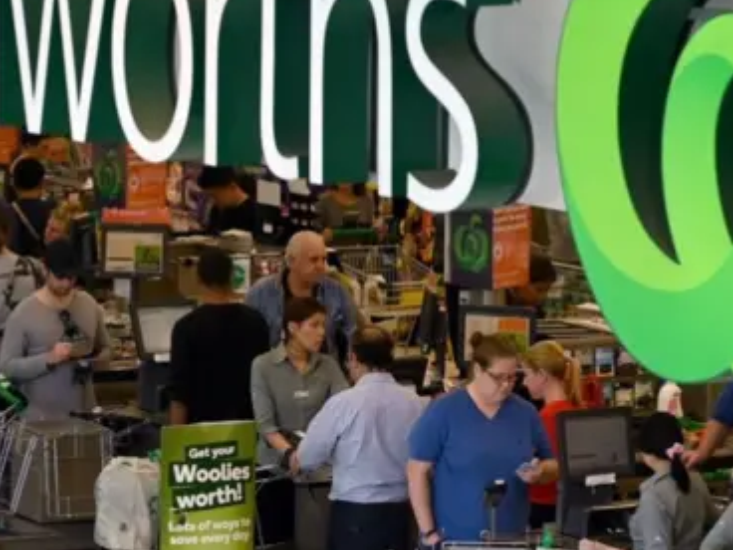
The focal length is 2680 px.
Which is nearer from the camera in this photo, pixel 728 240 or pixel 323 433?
pixel 728 240

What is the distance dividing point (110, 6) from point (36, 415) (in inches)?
229

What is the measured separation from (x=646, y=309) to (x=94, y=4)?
2.10m

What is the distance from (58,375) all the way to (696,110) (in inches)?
303

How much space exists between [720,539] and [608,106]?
4.93m

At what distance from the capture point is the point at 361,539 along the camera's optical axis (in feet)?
32.2

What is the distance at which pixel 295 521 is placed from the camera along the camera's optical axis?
10.6 metres

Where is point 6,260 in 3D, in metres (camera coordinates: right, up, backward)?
(-1.66, 0.07, -12.34)

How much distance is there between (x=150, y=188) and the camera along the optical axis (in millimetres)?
17333

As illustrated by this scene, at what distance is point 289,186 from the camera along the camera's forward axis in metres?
17.0

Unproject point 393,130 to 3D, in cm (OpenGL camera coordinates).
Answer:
(5, 28, -525)

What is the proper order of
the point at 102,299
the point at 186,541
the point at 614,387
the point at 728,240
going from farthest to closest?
the point at 102,299 → the point at 614,387 → the point at 186,541 → the point at 728,240

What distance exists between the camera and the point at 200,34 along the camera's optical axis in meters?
5.87

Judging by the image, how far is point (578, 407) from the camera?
37.6 ft

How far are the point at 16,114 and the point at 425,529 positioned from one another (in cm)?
332

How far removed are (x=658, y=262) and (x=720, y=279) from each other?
205 mm

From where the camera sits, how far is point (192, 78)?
5881mm

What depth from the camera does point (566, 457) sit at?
34.0 ft

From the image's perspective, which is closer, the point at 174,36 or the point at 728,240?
the point at 728,240

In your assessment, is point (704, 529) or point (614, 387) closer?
point (704, 529)

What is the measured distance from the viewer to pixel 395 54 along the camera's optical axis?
5216mm

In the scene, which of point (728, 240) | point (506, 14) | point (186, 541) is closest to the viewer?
point (728, 240)

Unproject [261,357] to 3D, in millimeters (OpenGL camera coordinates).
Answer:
(-410, -324, -10508)
